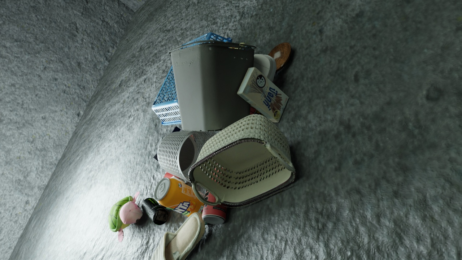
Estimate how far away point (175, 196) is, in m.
0.898
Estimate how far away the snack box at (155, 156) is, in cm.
125.0
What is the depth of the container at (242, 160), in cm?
79.9
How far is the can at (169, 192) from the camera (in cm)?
108.0
